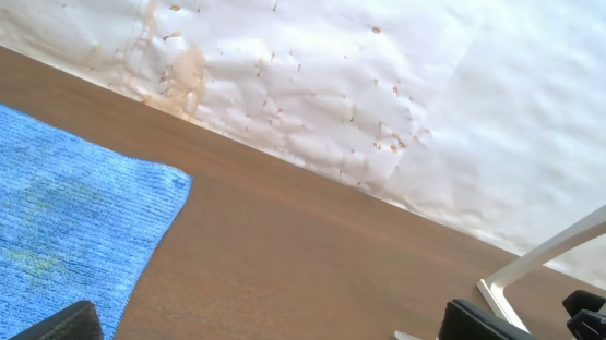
Input: Would the hand remain short of the cloth at (19, 235) following a 8 centimetres forward move along its axis? Answer in JSON.
Output: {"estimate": true}
Input: If I wanted my jaws lined up with the cloth at (19, 235), how far would I slide sideways? Answer in cm. Answer in JSON. Positive means right.
Output: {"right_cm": -20.4}
